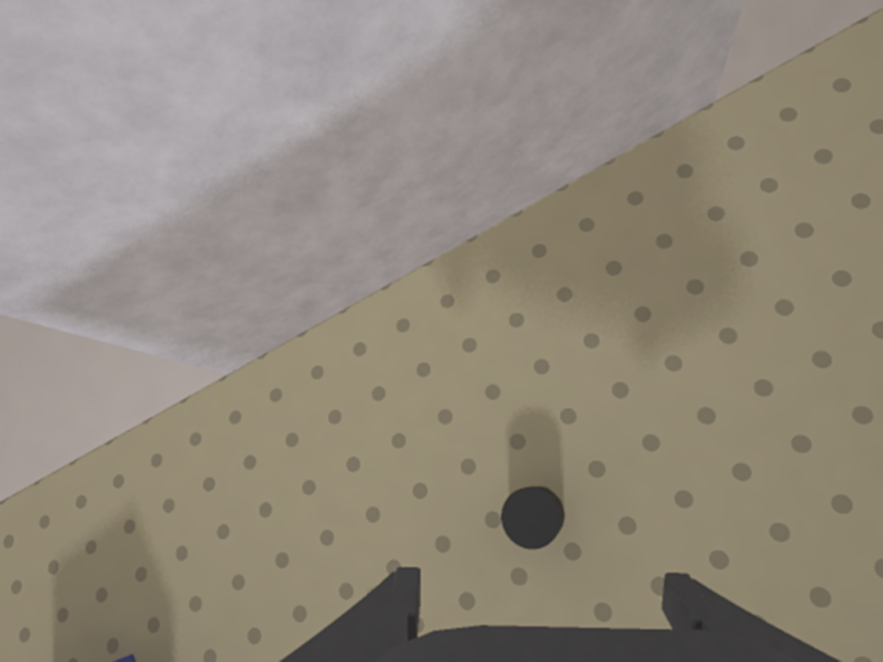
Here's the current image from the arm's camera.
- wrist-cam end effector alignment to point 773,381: Right by 10 cm / up by 4 cm.
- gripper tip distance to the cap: 5 cm.
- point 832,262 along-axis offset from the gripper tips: 9 cm.
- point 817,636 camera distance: 20 cm.
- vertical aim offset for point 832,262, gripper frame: Up by 9 cm.
